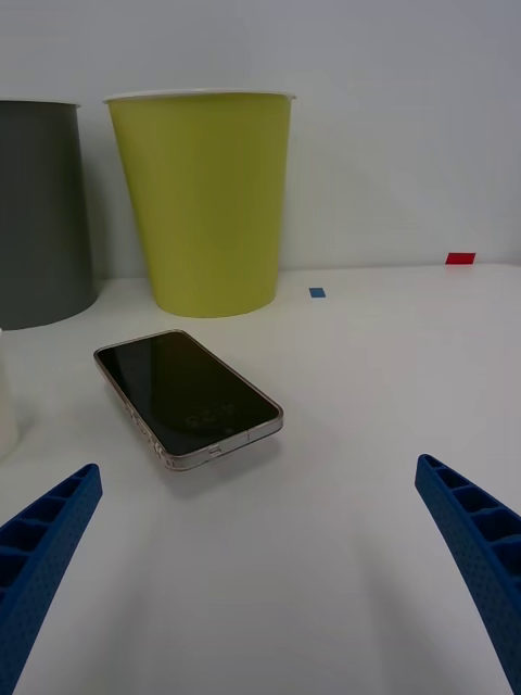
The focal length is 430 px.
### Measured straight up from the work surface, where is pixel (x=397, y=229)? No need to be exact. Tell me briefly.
Measured up from the work surface, pixel (x=397, y=229) is at 6 cm.

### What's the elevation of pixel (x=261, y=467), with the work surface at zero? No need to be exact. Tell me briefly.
Relative to the work surface, the height of pixel (x=261, y=467) is 0 cm.

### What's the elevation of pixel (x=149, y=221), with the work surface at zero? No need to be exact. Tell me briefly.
Measured up from the work surface, pixel (x=149, y=221) is at 11 cm.

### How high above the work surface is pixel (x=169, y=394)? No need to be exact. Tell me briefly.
Pixel (x=169, y=394) is 4 cm above the work surface.

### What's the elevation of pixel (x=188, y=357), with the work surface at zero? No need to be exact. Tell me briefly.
Measured up from the work surface, pixel (x=188, y=357) is at 4 cm.

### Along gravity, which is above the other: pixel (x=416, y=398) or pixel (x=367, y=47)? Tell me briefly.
Of pixel (x=416, y=398) and pixel (x=367, y=47), pixel (x=367, y=47) is higher.

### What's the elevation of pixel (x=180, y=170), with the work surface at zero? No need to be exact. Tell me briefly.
Pixel (x=180, y=170) is 16 cm above the work surface.

